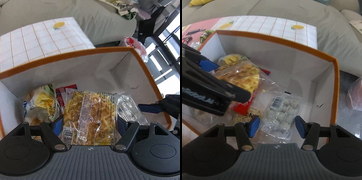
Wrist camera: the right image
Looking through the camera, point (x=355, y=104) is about 54.0cm away.
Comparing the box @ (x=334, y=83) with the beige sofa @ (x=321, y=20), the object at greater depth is the beige sofa.
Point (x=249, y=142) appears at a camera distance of 6.2cm.
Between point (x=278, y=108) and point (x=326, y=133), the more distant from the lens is point (x=278, y=108).
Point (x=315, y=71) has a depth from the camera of 23.4cm.
